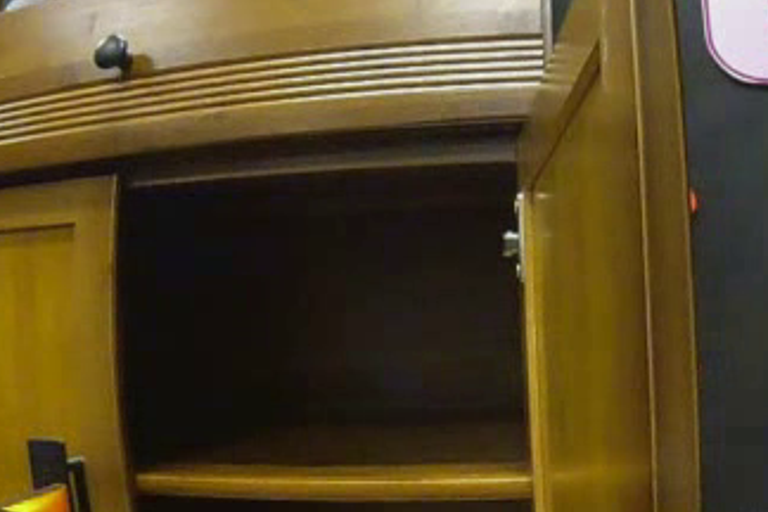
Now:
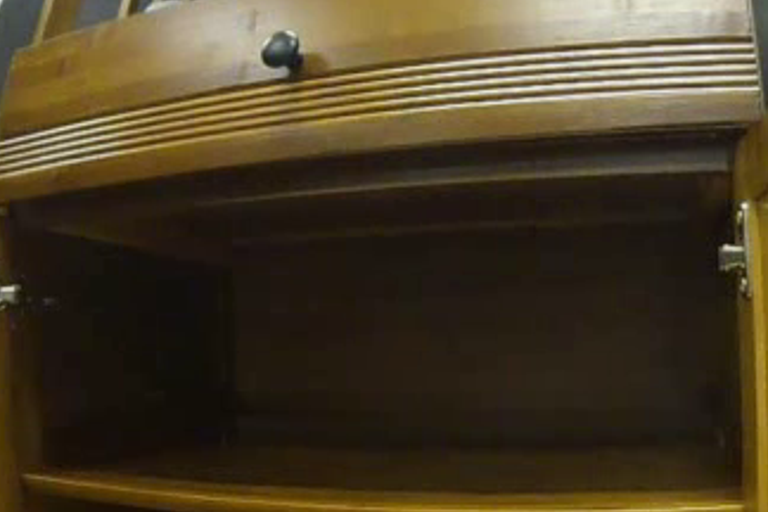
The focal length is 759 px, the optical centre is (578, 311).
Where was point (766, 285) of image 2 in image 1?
[536, 271]
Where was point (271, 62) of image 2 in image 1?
[103, 63]
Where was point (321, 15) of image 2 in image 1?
[156, 15]
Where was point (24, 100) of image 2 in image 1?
out of view
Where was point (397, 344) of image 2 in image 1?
[243, 326]
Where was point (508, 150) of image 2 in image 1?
[311, 145]
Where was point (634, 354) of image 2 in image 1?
[467, 334]
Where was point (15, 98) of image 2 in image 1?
out of view
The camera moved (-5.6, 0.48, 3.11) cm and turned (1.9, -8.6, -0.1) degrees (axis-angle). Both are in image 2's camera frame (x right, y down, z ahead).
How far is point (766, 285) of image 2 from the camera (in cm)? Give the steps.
In image 1: (536, 271)
Lens distortion: small
Corrected for the turn = (536, 271) rotated by (-1.9, 8.6, 0.1) degrees = (650, 296)
Disparity in x = 650 - 766 = -116 px
Pixels from centre = 650 - 578 = 72 px
Depth = (focal length * move right - pixels from centre * move ahead) / disparity = (759 * (-5.6) - 72 * 3.11) / (-116) = (-4250.4 - 223.92) / (-116) = -4474.32 / (-116) = 38.6 cm
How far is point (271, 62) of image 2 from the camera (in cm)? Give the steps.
In image 1: (103, 63)
Lens distortion: too large to triangulate
Depth by eye: about 42.1 cm
